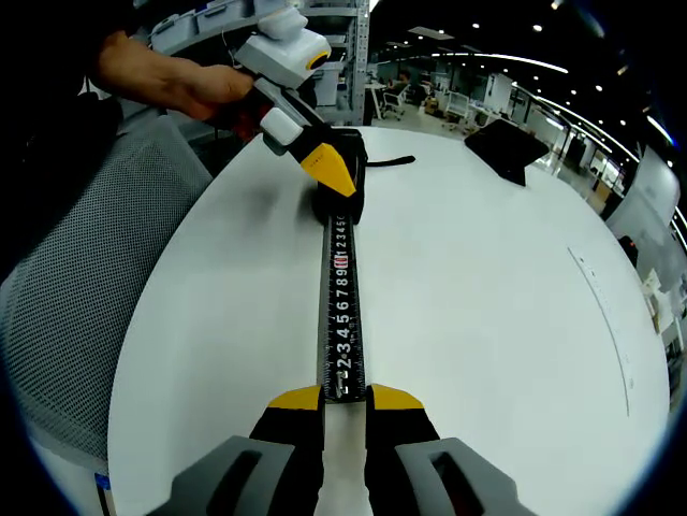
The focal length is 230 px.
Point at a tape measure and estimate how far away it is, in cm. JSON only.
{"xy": [339, 306], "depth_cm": 14.4}
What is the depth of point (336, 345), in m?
0.126
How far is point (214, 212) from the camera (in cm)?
23.6
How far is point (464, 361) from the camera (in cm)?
13.9
